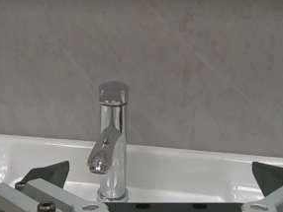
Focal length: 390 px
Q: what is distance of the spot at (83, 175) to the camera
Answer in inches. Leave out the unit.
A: 25.0
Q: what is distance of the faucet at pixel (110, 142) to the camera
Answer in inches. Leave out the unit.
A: 20.4
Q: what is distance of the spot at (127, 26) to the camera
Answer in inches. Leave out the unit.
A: 23.2
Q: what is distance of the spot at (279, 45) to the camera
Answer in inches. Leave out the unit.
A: 22.4
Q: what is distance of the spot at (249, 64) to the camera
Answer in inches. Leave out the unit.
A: 22.9
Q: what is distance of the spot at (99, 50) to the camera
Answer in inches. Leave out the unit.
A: 23.9
